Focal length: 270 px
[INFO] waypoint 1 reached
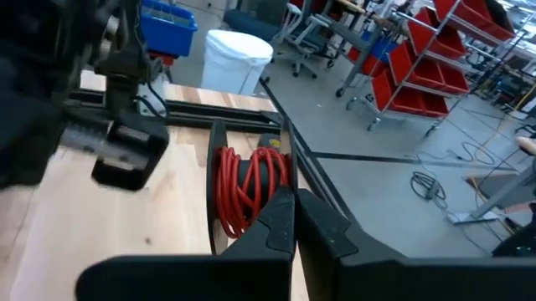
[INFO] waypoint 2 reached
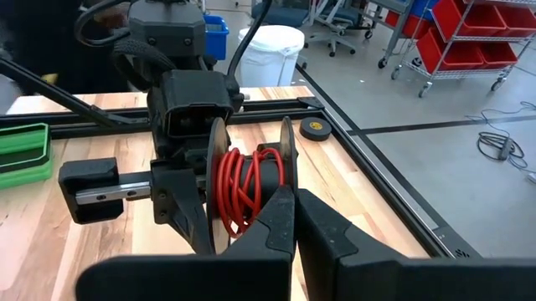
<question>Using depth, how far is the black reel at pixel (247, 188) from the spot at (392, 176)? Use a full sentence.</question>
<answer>Measured point to point, the black reel at pixel (247, 188) and the spot at (392, 176) are 6.1 feet apart.</answer>
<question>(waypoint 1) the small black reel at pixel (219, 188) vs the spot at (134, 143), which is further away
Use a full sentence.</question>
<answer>Comparing the spot at (134, 143) and the small black reel at pixel (219, 188), the more distant object is the spot at (134, 143).</answer>
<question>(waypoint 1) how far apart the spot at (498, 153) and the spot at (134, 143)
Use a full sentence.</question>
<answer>A string stretched from the spot at (498, 153) to the spot at (134, 143) would measure 16.2 feet.</answer>
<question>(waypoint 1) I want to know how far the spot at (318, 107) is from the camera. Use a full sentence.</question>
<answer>From where the picture was taken, the spot at (318, 107) is about 9.9 feet away.</answer>
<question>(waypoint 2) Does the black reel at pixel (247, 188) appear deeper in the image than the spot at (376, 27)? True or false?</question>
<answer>False.</answer>
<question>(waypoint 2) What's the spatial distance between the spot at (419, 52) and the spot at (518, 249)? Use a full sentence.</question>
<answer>The 3D distance between the spot at (419, 52) and the spot at (518, 249) comes to 7.0 feet.</answer>
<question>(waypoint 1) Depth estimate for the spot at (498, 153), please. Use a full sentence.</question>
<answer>The camera is separated from the spot at (498, 153) by 12.5 feet.</answer>
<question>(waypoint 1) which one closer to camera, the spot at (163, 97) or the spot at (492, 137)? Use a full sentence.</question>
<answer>Out of the spot at (163, 97) and the spot at (492, 137), closest to the camera is the spot at (163, 97).</answer>
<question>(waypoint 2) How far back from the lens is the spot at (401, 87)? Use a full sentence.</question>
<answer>The spot at (401, 87) appears at a camera distance of 9.5 feet.</answer>
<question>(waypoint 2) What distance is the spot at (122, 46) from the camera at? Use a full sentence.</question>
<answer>The range from the camera to the spot at (122, 46) is 0.7 feet.</answer>
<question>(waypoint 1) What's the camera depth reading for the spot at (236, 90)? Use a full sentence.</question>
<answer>As far as I can tell, the spot at (236, 90) is 5.9 feet from the camera.</answer>
